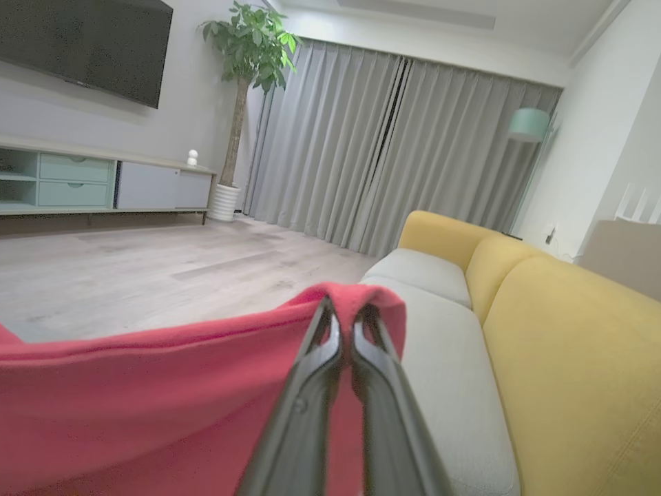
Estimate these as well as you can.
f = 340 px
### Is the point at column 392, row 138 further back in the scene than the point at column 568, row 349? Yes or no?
Yes

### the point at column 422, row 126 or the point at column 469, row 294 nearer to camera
point at column 469, row 294

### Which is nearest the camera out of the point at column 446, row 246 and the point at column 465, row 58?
point at column 446, row 246

